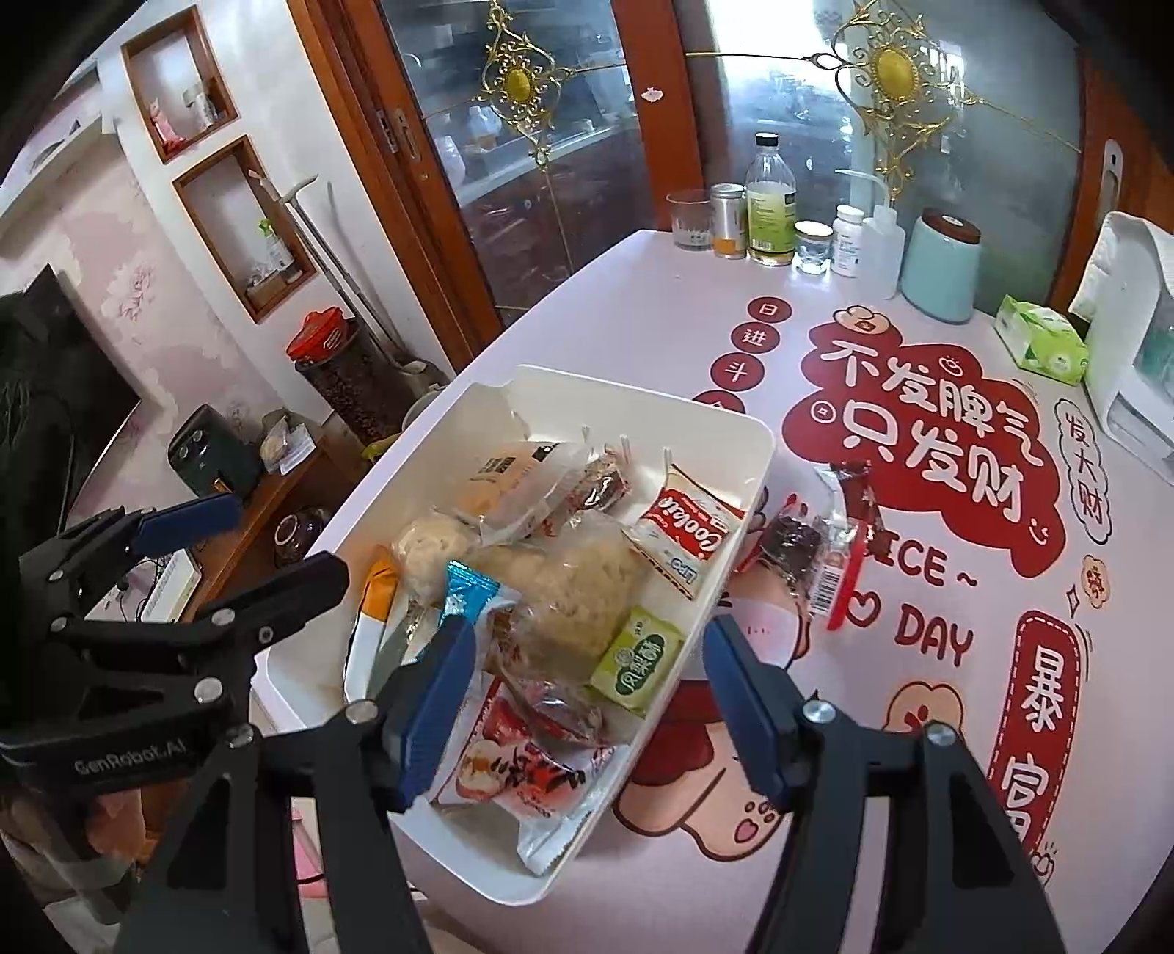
(1) In a 1x2 grid whose cells are indexed by increasing x, which cell contains the teal container seen at <939, 276>, column 0 or column 1?
Solution: column 1
(2) Pushing it away from the image centre, which direction does the teal container seen at <939, 276> go: right or left?
Solution: right
